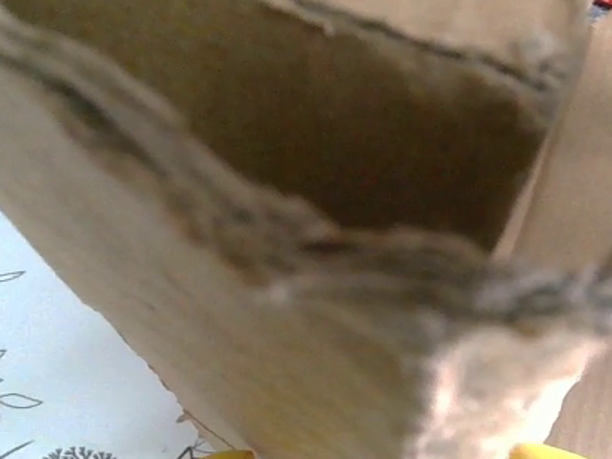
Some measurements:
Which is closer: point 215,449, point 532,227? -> Point 215,449.
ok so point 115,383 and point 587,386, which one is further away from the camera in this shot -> Point 587,386.
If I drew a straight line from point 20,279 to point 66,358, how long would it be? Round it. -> 0.03 metres.
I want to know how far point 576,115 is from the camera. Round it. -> 0.28 metres.
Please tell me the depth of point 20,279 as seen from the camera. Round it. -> 0.18 metres.
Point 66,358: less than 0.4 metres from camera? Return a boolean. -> True
